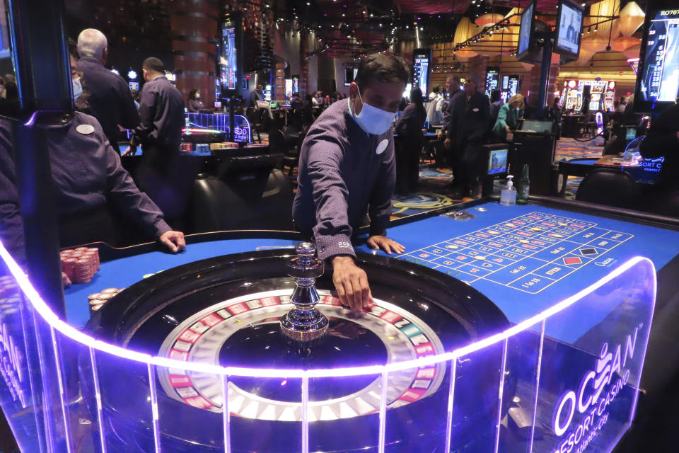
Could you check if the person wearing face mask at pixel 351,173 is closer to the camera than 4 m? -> yes
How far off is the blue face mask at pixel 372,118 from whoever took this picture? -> around 2.20 m
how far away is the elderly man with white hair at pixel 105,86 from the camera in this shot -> around 3.78 m
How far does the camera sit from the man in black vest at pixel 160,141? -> around 4.14 m
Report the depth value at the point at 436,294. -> around 1.72 m
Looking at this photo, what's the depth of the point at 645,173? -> around 3.80 m
